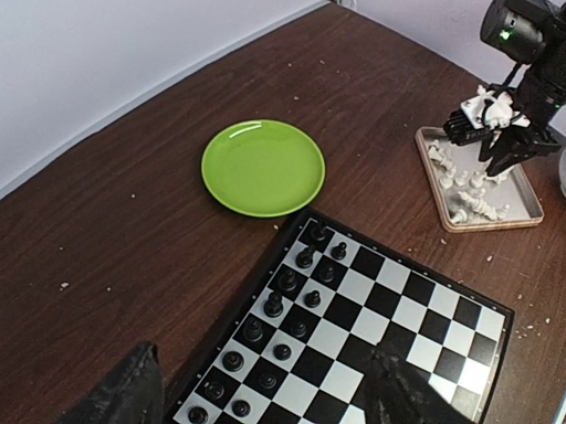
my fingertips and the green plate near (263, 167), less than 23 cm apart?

Nope

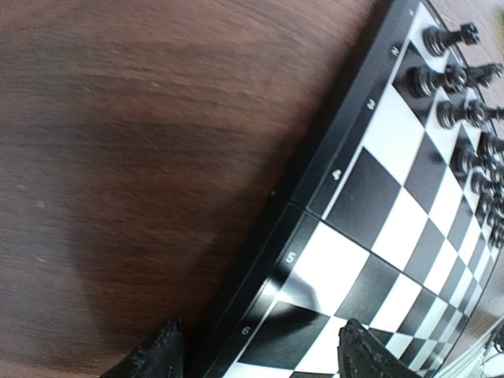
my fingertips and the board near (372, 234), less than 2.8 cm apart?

Nope

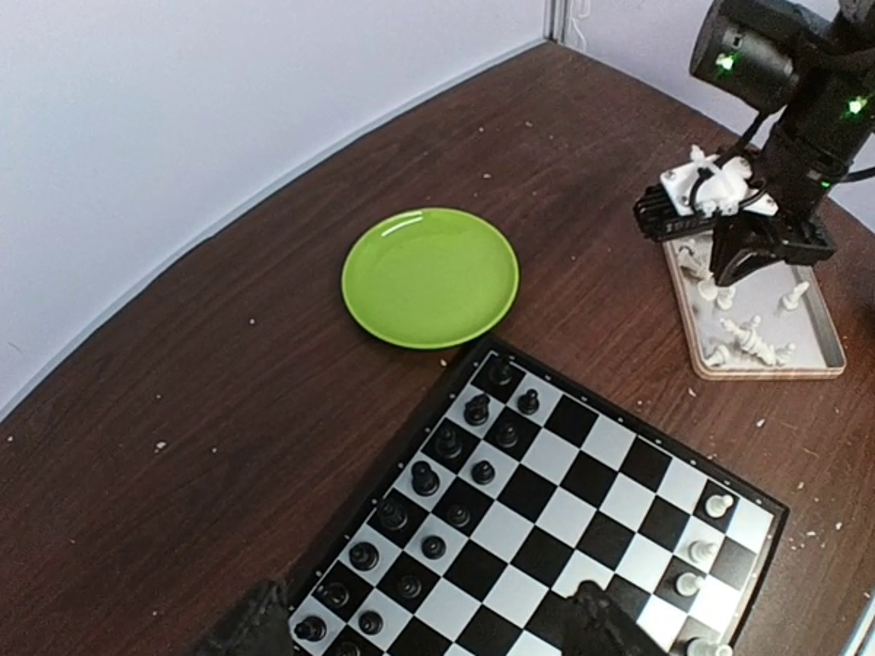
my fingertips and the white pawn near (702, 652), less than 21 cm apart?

Nope

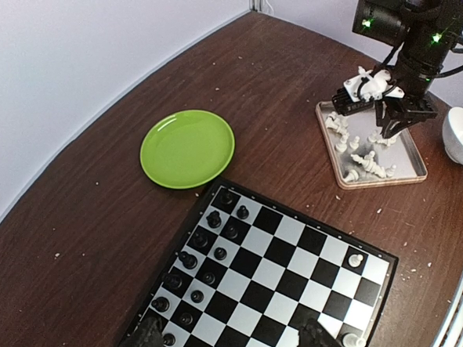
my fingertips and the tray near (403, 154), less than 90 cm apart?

Yep

